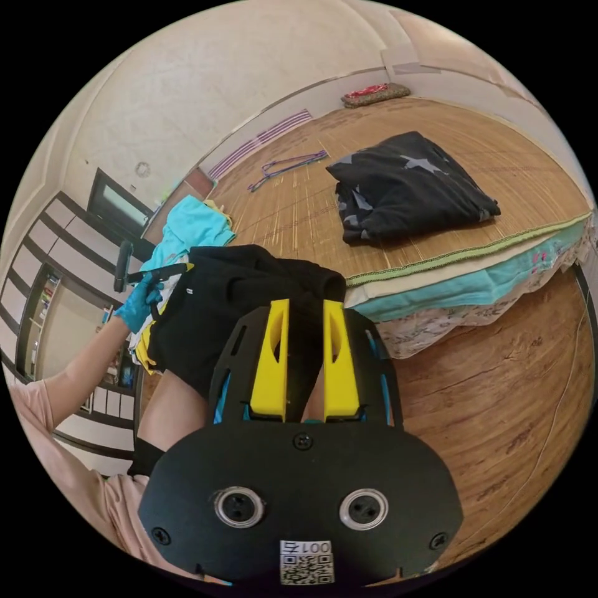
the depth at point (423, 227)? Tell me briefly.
Its depth is about 18.8 cm.
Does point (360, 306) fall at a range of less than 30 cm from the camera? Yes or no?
yes
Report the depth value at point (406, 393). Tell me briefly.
It's roughly 57.0 cm from the lens.
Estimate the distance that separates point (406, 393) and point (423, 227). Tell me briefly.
Close to 65.3 cm.
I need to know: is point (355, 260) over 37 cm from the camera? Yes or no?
no
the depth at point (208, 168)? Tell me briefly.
Somewhere near 162.1 cm.
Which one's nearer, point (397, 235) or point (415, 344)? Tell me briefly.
Point (397, 235), it seems.
